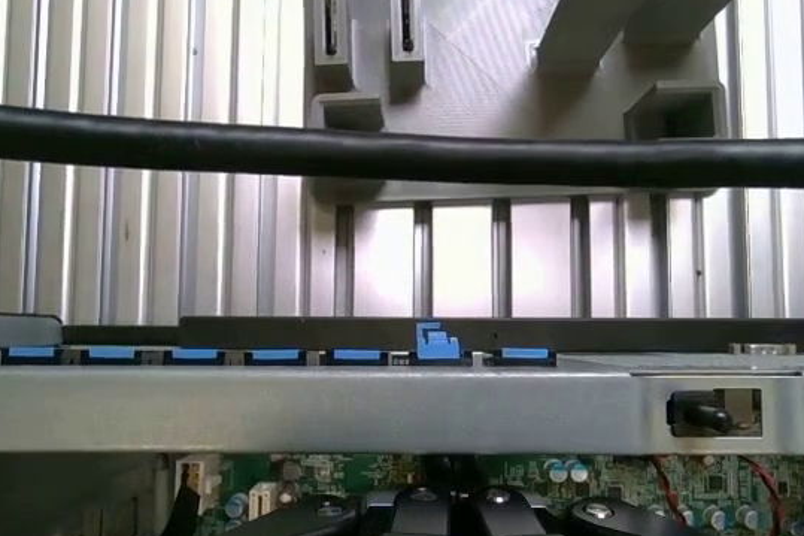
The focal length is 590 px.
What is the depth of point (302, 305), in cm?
29.1
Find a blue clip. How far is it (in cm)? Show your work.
Position in the image: (434, 345)
Edges: (416, 341), (458, 341)
Apparent size = 458 - 416 = 42 px
Physical size ~ 1.1 cm
Depth = focal length * physical size / apparent size = 590 * 1.1 / 42 = 15.5 cm
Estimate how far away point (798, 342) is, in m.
0.27
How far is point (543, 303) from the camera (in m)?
0.29
